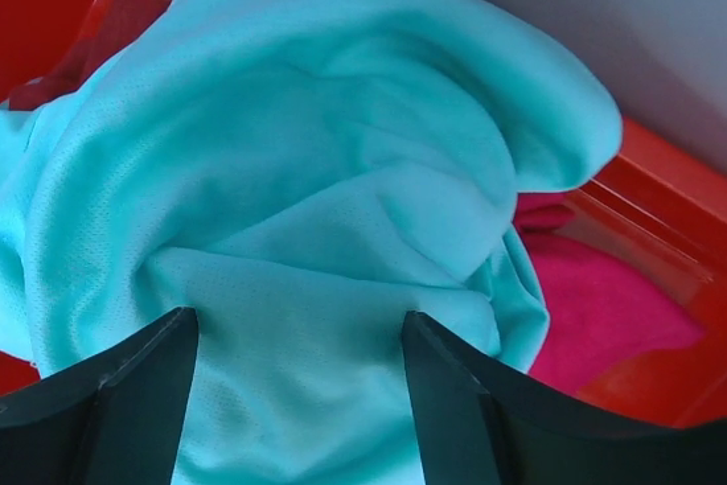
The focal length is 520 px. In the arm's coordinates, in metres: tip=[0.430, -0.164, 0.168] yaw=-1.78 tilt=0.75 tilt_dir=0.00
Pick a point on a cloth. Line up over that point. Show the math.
Cloth: pixel (299, 163)
Spot straight below the gripper: (296, 320)
Error right in the image ≈ 0.000 m
Error up in the image ≈ 0.045 m
Image right, in the arm's axes = (cos(yaw), sin(yaw)) = (cos(-1.78), sin(-1.78)) = (-0.208, -0.978)
Image up, in the arm's axes = (-sin(yaw), cos(yaw)) = (0.978, -0.208)
Move = error right · image right + error up · image up = 0.000 · (-0.208, -0.978) + 0.045 · (0.978, -0.208) = (0.044, -0.009) m
Goal = tip + move = (0.430, -0.164) + (0.044, -0.009) = (0.474, -0.173) m
Length of the move = √(0.044² + (-0.009)²) = 0.045 m
Lined up to begin with (within 0.02 m)? 0.045 ≥ 0.02, so no
